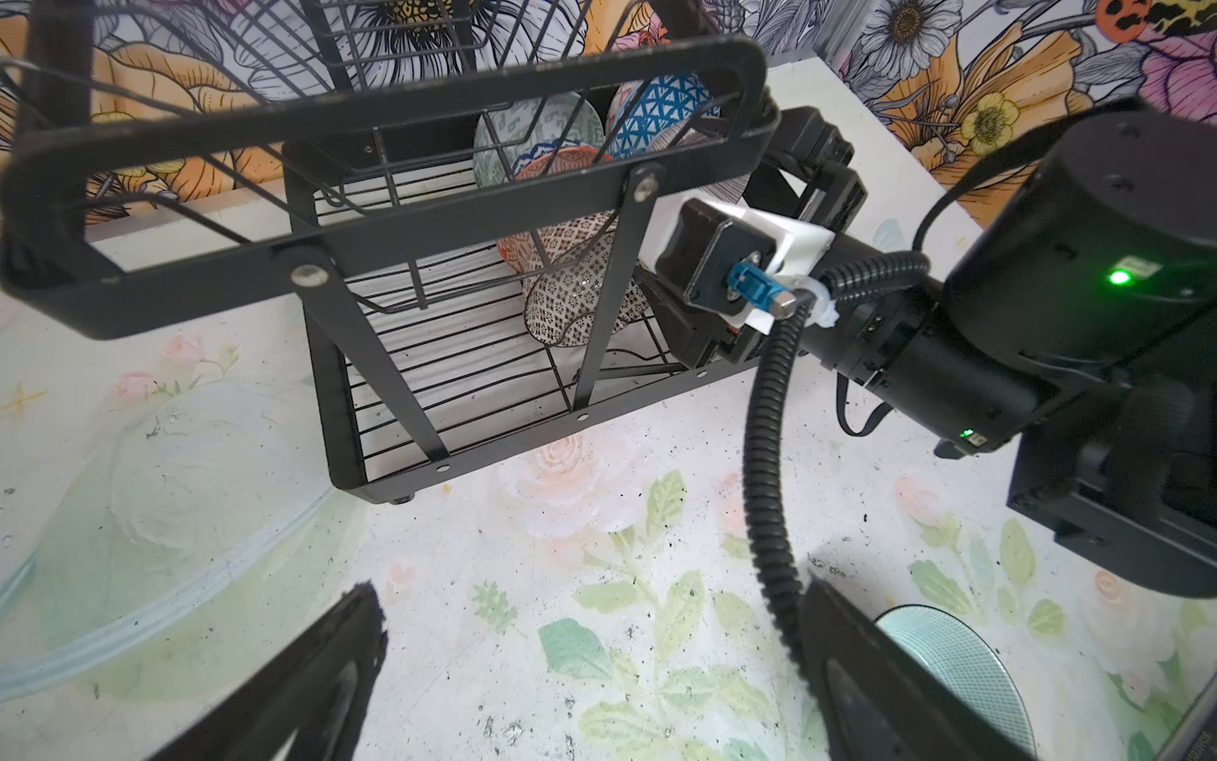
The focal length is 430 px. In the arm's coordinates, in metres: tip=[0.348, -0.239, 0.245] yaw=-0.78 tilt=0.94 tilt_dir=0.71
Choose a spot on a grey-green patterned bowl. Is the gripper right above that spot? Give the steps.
Grey-green patterned bowl: pixel (932, 635)
Where the gripper would land: (552, 603)
Offset right in the image ~ 0.247 m
Offset up in the image ~ -0.020 m
Image right, in the arm's axes = (cos(yaw), sin(yaw)) = (cos(-0.78), sin(-0.78)) = (0.711, -0.703)
Image up, in the arm's axes = (-sin(yaw), cos(yaw)) = (0.703, 0.711)
Move = offset right * image right + offset up * image up = 0.247 * (0.711, -0.703) + (-0.020) * (0.703, 0.711) = (0.162, -0.188) m
Target = tip + move = (0.348, -0.239) + (0.162, -0.188) = (0.510, -0.427) m
Length of the move = sqrt(0.162**2 + (-0.188)**2) = 0.248 m
Lined up (within 0.02 m)? 0.248 >= 0.02, so no
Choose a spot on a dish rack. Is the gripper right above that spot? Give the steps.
Dish rack: pixel (445, 392)
Where the gripper would land: (552, 603)
Offset right in the image ~ -0.090 m
Offset up in the image ~ 0.141 m
Image right, in the arm's axes = (cos(yaw), sin(yaw)) = (cos(-0.78), sin(-0.78)) = (0.711, -0.703)
Image up, in the arm's axes = (-sin(yaw), cos(yaw)) = (0.703, 0.711)
Move = offset right * image right + offset up * image up = -0.090 * (0.711, -0.703) + 0.141 * (0.703, 0.711) = (0.035, 0.164) m
Target = tip + move = (0.348, -0.239) + (0.035, 0.164) = (0.383, -0.075) m
Length of the move = sqrt(0.035**2 + 0.164**2) = 0.168 m
Lined up (within 0.02 m)? 0.168 >= 0.02, so no
